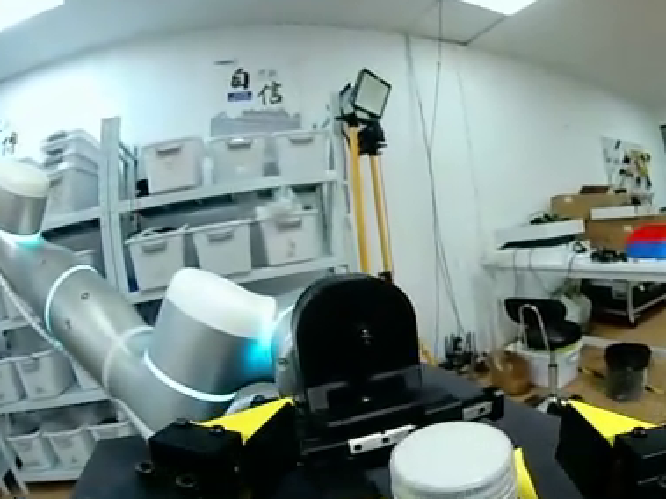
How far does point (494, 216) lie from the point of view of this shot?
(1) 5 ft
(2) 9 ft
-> 2
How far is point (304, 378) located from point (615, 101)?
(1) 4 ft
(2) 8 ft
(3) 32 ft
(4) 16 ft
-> 4
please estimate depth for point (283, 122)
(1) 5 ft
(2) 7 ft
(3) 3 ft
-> 2
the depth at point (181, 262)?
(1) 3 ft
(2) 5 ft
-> 2
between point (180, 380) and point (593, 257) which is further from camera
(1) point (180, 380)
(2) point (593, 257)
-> 2
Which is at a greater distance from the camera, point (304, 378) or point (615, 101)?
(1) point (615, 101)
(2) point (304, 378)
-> 1
